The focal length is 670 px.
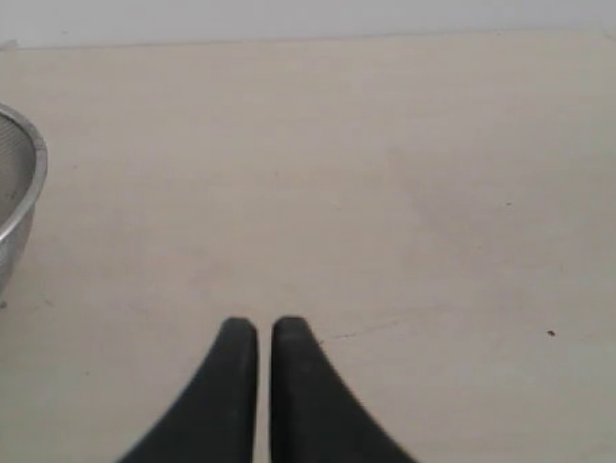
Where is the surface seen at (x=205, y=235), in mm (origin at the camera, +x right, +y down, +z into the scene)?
(-63, 2, 406)

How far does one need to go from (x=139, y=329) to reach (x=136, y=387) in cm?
3.8

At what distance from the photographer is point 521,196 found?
0.440 metres

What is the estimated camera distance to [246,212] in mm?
425

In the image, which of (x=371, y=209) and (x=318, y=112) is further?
(x=318, y=112)

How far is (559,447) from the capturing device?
293 mm

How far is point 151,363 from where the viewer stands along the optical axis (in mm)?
327

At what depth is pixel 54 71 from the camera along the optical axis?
608mm

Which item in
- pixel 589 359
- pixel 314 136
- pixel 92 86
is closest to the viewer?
pixel 589 359

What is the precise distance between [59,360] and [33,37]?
436 mm

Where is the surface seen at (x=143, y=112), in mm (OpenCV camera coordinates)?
(-136, -98, 540)

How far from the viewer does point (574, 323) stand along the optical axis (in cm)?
35.0

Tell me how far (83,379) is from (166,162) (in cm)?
19.7

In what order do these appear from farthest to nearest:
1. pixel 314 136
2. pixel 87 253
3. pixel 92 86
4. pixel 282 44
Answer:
pixel 282 44 > pixel 92 86 > pixel 314 136 > pixel 87 253

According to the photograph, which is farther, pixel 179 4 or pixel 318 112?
pixel 179 4

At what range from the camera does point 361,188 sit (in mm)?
447

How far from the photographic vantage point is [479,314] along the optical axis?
35.5 centimetres

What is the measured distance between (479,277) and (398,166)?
120mm

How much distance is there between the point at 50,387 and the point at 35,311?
55 millimetres

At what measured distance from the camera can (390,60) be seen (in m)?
0.618

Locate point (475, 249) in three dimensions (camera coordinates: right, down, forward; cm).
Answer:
(9.7, 1.0, 39.7)

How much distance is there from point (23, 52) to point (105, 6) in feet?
0.314

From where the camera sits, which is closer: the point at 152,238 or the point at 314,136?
the point at 152,238
